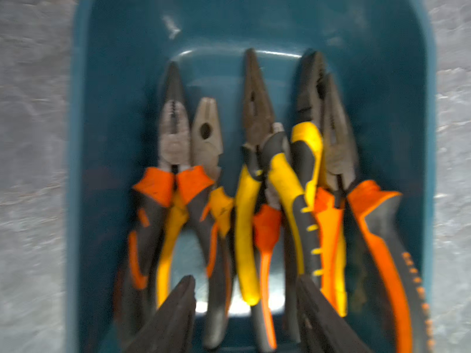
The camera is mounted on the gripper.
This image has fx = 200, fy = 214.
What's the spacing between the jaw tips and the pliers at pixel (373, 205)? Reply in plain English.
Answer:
Around 0.075 m to the pliers at pixel (373, 205).
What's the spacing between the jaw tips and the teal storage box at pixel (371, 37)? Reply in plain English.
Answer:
Around 0.146 m to the teal storage box at pixel (371, 37).
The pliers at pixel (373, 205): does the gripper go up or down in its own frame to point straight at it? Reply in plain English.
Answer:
In the tool frame, the vertical direction toward the pliers at pixel (373, 205) is up.
